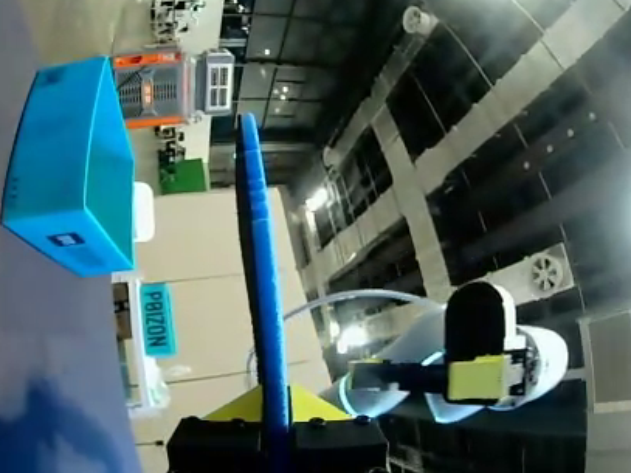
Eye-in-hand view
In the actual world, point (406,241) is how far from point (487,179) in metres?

2.43 m

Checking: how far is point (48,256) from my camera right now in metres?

0.44 m

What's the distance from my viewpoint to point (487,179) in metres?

5.74 m

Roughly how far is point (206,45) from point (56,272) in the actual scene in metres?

7.81 m

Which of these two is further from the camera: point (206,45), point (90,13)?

point (206,45)

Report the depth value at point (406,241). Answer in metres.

7.39 m

